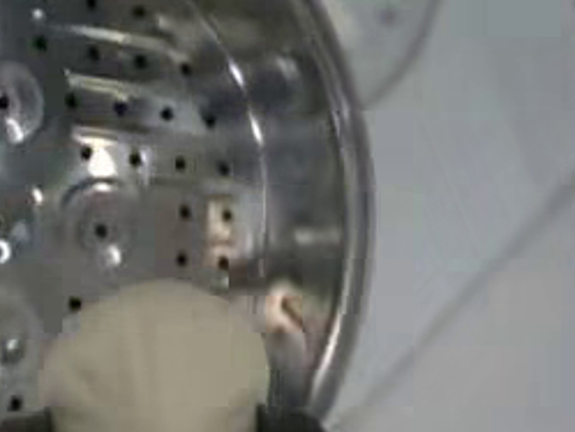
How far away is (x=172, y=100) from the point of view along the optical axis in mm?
369

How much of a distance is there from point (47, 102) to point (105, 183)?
46 mm

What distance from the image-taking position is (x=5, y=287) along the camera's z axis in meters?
0.32

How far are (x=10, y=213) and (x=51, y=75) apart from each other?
0.07 metres

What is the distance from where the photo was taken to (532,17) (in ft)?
2.41

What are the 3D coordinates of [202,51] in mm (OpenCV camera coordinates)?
(-43, -80, 378)

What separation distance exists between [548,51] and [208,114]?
460 mm

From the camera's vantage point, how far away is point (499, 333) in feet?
2.22

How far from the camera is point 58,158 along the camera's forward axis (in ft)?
1.09

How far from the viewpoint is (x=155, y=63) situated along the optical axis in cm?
36.2

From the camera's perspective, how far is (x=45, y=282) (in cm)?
33.0

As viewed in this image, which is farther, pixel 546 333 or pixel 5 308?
pixel 546 333

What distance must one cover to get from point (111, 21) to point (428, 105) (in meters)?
0.37

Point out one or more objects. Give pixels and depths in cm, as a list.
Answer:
- baozi (153,382): 21.7 cm

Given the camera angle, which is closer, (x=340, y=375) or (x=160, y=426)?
(x=160, y=426)

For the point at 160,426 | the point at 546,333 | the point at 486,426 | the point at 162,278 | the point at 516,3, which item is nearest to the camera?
the point at 160,426

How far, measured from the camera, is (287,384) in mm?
333

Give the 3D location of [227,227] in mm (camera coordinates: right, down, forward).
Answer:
(-31, 6, 385)
